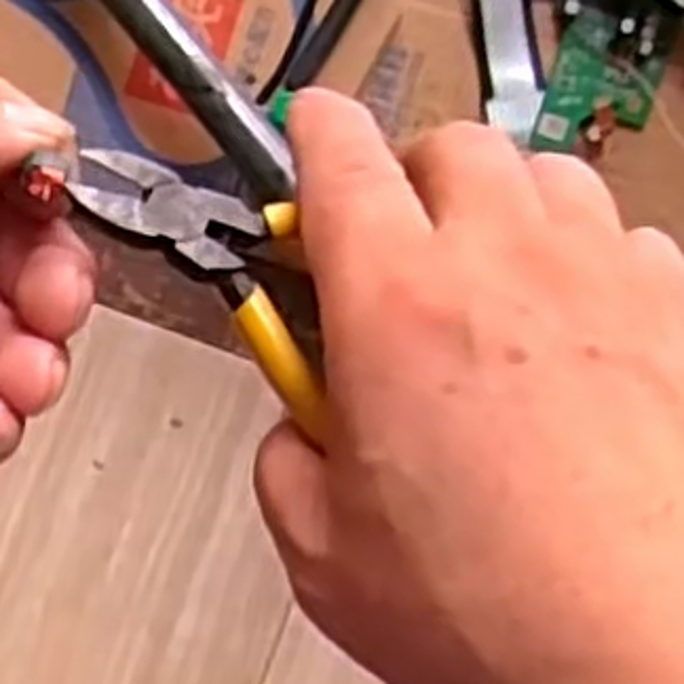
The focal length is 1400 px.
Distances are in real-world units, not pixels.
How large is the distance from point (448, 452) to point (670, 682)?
52 millimetres

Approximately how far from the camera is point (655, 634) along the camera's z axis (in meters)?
0.229

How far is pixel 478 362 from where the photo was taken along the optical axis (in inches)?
9.67

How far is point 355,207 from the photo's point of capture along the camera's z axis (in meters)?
0.271

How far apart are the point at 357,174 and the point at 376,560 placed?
78mm

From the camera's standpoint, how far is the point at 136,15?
0.648 metres

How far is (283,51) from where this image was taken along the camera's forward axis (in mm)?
674

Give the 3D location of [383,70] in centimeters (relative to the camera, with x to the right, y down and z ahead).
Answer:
(1.9, -13.0, 66.9)

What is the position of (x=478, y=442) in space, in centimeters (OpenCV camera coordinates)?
(2.3, 1.7, 24.2)

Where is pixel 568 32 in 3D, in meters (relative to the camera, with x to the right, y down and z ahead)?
(0.106, -0.145, 0.662)

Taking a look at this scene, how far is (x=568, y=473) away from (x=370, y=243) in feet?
0.190

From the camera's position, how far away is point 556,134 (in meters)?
0.660

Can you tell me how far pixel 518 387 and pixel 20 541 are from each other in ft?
1.620

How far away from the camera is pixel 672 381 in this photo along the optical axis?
0.259 meters

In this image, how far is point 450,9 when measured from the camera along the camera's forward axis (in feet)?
2.186

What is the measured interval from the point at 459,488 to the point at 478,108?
44.6cm

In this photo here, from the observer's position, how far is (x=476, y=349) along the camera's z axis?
24.6 centimetres
